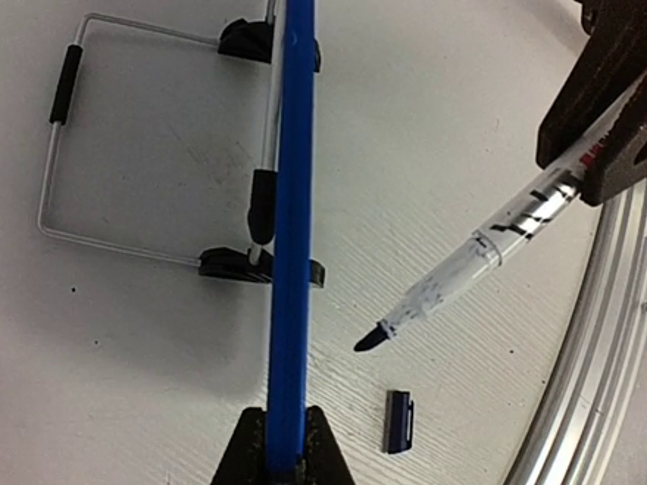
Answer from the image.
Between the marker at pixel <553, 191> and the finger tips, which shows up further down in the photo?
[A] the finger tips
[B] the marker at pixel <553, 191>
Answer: A
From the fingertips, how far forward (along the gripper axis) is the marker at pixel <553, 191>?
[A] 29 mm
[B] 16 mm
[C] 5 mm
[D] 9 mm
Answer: A
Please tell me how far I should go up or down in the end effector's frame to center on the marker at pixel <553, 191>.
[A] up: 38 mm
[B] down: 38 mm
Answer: A
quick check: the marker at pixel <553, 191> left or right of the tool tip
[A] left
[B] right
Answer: B
